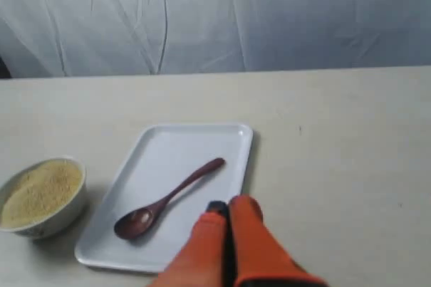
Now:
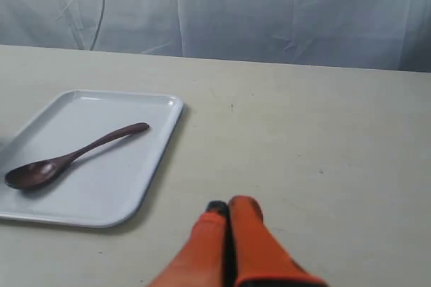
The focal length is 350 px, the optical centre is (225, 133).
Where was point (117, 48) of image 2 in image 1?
[182, 62]
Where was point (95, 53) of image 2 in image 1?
[164, 78]
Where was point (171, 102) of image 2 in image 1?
[241, 132]
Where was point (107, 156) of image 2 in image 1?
[193, 197]
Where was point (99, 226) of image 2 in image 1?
hidden
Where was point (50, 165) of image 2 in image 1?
[147, 213]
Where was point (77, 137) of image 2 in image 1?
[164, 177]
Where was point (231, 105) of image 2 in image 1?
[300, 128]
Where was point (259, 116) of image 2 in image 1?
[330, 139]
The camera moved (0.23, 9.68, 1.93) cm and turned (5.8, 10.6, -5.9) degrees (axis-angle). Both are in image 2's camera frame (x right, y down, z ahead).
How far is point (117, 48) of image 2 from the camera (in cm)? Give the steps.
Match in image 1: (182, 62)
Lens distortion: small
Without the rotation = (182, 62) rotated by (-5.8, -10.6, 5.9) degrees = (121, 89)
Disparity in y = 89 - 48 = 41 px
Pixels from centre = 89 - 133 = -44 px
Depth = (focal length * move down - pixels from centre * move ahead) / disparity = (350 * 9.68 - (-44) * 1.93) / 41 = (3388 - (-84.92)) / 41 = 3472.92 / 41 = 84.7 cm
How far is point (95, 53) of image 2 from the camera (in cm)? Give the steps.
Match in image 1: (164, 78)
Lens distortion: small
Without the rotation = (164, 78) rotated by (-5.8, -10.6, 5.9) degrees = (100, 102)
Disparity in y = 102 - 53 = 49 px
Pixels from centre = 102 - 133 = -31 px
Depth = (focal length * move down - pixels from centre * move ahead) / disparity = (350 * 9.68 - (-31) * 1.93) / 49 = (3388 - (-59.83)) / 49 = 3447.83 / 49 = 70.4 cm
